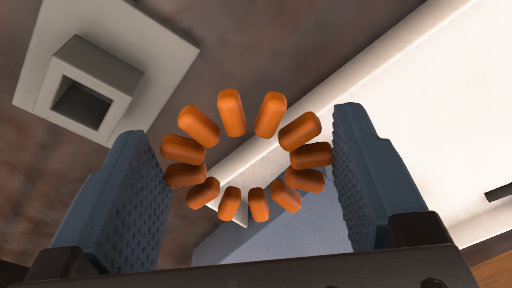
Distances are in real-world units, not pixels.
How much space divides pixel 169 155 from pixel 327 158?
6.2 cm

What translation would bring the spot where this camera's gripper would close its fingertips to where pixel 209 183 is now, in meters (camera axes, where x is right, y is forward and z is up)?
(-0.016, 0.011, -0.013)

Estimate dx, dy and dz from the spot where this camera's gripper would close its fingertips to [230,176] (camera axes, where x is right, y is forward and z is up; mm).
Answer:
(-17, 148, -24)

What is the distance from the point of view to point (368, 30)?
23.3 centimetres

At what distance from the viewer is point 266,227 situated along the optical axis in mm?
302

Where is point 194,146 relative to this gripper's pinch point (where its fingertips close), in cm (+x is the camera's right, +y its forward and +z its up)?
(-2.0, -0.4, 0.3)

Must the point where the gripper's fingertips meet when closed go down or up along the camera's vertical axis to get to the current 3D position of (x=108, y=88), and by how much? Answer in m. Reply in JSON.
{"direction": "up", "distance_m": 0.040}

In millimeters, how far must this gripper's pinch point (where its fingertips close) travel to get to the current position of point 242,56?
134

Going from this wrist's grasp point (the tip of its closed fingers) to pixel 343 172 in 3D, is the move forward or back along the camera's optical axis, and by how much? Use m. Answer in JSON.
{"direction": "back", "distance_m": 0.021}

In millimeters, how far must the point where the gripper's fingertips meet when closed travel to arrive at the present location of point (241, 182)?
201

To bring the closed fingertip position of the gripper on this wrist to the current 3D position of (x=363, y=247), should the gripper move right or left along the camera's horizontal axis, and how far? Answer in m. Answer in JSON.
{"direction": "right", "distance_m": 0.036}

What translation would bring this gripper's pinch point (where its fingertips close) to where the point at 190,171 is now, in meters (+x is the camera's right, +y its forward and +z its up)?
(-0.023, 0.003, -0.007)

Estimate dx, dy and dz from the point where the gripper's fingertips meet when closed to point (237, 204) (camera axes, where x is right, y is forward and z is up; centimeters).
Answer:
(-0.4, 1.5, -2.3)

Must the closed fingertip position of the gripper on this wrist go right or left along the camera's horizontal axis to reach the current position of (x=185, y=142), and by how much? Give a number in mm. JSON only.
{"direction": "left", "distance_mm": 23}

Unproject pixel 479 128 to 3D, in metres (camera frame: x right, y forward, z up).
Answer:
(0.199, 0.287, 0.014)

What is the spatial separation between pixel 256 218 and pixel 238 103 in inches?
2.52

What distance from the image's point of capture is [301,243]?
1.049 feet

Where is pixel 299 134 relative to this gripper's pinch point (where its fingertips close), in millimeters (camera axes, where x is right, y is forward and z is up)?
(21, -11, 7)

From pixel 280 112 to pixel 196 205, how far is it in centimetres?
6.2

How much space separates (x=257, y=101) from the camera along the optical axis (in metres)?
0.271
